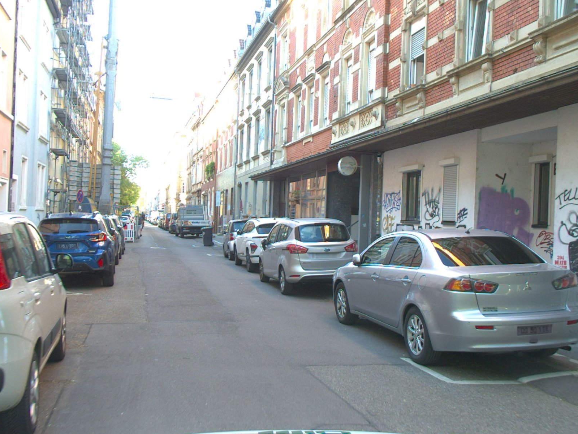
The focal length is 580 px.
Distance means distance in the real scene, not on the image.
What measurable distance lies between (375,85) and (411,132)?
4835mm

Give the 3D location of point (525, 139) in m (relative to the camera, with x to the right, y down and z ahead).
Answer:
(4.89, -1.53, 12.19)

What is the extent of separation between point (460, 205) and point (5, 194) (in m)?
17.3

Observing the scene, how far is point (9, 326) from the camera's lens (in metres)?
3.61

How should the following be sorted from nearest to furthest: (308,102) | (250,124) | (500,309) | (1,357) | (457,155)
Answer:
(1,357)
(500,309)
(457,155)
(308,102)
(250,124)

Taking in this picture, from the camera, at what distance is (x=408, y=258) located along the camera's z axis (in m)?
7.45

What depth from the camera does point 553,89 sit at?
354 inches

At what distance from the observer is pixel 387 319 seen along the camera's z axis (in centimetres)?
791

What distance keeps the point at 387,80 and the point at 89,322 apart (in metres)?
12.0

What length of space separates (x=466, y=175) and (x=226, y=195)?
36.6 meters

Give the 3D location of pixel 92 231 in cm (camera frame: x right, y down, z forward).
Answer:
(-414, 29, 1221)

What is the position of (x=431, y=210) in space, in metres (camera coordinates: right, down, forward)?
(3.53, -0.16, 14.58)

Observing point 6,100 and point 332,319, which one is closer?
point 332,319

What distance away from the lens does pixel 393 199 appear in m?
16.7

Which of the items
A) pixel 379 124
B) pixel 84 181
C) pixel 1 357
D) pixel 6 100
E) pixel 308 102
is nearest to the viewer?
pixel 1 357

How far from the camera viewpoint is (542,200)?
1261 cm

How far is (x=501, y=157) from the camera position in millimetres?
12719

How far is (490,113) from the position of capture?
35.6 ft

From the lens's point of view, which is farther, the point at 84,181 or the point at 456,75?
the point at 84,181

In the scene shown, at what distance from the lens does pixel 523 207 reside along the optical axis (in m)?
12.7

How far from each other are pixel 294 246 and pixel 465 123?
431 centimetres

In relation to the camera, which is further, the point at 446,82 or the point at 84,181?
the point at 84,181

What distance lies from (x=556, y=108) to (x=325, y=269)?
5.25 meters
